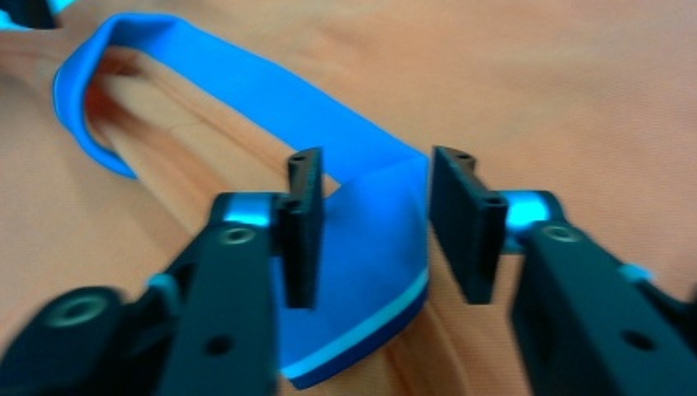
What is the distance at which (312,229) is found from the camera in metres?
0.083

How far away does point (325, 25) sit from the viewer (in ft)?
0.632

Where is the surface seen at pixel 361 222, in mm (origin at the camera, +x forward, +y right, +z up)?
(109, 4, -8)

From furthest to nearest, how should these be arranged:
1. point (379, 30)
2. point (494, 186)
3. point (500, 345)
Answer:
point (379, 30)
point (494, 186)
point (500, 345)

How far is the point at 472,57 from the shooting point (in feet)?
0.521

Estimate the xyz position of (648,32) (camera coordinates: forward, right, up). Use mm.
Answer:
(145, 122, 67)

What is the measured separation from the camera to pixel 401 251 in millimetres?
102

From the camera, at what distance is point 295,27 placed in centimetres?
19.7

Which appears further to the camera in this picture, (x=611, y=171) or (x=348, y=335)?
(x=611, y=171)

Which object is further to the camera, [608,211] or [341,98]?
[341,98]

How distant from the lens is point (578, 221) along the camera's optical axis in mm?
119

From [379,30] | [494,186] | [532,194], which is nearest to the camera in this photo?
[532,194]

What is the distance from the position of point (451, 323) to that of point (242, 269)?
0.239ft

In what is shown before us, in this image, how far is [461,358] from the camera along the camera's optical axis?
10.9cm

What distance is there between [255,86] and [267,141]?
1.42 inches

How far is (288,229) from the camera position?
7.9cm

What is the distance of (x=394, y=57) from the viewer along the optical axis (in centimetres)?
17.0

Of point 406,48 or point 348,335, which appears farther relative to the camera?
point 406,48

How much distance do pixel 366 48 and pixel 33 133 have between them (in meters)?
0.200

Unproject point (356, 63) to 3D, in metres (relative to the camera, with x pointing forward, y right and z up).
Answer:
(0.174, 0.004, 0.065)

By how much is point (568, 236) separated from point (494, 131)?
7.7 cm

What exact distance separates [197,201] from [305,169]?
0.076 meters

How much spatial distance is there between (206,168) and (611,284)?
0.482 feet
